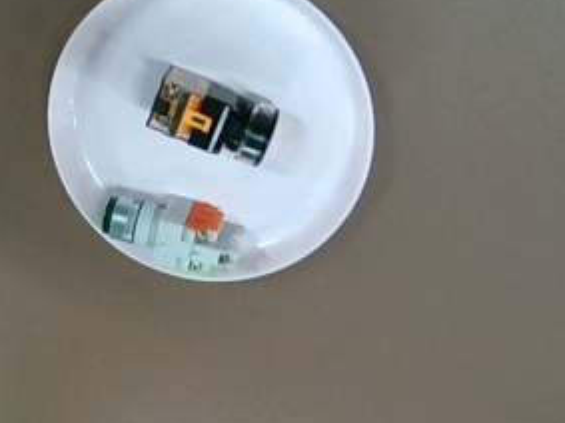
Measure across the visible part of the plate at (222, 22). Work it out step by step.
Real size ~ 18.2 cm
Edge pixels: (48, 123), (372, 123)
Apparent size = 372 - 48 = 324 px
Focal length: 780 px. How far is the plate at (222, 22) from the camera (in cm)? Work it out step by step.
Depth = focal length * real size / apparent size = 780 * 18.2 / 324 = 43.8 cm
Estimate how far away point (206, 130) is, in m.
0.41
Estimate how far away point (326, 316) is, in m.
0.49
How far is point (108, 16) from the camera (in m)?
0.42
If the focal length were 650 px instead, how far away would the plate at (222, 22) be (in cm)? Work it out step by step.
Depth = focal length * real size / apparent size = 650 * 18.2 / 324 = 36.5 cm
